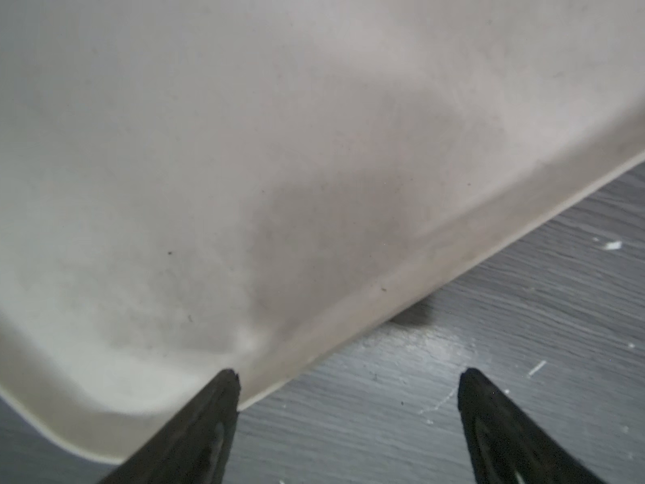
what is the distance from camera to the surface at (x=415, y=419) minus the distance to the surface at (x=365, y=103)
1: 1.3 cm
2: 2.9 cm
2: 2.9 cm
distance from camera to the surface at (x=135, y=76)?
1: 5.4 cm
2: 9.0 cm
2: 9.0 cm
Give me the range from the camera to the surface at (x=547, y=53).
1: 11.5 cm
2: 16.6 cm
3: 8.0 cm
3: 8.0 cm
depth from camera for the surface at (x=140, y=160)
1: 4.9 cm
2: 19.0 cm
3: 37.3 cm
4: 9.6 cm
4: 9.6 cm
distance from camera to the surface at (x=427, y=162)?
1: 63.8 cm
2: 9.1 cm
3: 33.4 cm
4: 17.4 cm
2: 9.1 cm
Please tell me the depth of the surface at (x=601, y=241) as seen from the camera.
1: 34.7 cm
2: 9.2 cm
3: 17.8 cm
2: 9.2 cm
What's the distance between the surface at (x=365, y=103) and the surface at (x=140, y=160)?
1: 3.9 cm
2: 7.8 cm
2: 7.8 cm
